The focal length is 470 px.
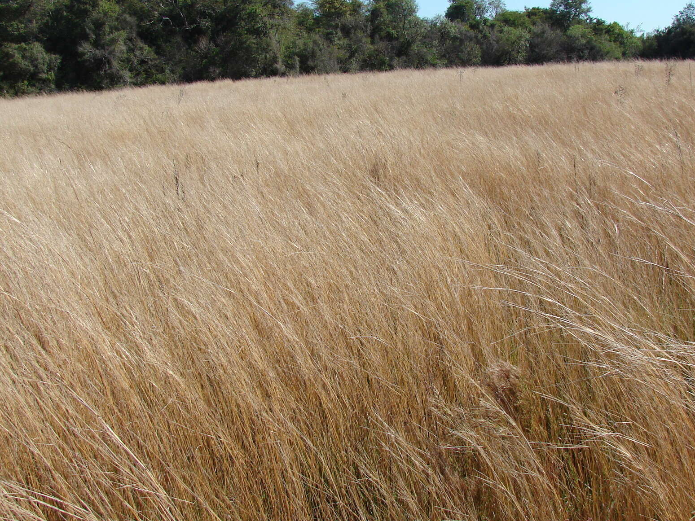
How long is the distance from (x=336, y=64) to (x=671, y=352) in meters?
26.4

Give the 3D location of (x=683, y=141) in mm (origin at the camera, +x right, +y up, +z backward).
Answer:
(2884, 1025, -3862)

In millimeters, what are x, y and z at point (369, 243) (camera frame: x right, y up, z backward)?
(111, 85, -2309)

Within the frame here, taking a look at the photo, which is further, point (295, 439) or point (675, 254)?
point (675, 254)

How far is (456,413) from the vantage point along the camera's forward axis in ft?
4.34

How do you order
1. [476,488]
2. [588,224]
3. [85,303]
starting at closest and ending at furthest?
1. [476,488]
2. [85,303]
3. [588,224]

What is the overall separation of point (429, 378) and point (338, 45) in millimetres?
29123

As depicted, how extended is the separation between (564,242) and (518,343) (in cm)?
89

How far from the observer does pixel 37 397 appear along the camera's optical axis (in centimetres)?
145

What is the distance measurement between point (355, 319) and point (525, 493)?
835 millimetres

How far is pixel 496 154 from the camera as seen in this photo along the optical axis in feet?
12.3

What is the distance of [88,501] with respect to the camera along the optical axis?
123 centimetres

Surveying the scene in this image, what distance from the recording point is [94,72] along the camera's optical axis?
26.0 meters

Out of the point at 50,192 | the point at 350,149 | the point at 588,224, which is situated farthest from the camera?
the point at 350,149

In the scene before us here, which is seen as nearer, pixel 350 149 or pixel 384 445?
pixel 384 445

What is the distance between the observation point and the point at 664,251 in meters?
2.11

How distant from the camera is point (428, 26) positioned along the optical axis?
1179 inches

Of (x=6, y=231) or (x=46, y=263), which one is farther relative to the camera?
(x=6, y=231)

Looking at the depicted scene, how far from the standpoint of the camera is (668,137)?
13.1ft

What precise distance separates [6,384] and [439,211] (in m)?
2.03

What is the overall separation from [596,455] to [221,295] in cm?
142

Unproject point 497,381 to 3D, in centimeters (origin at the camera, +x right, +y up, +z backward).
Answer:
(43, -35, -134)

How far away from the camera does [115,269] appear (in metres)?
2.29
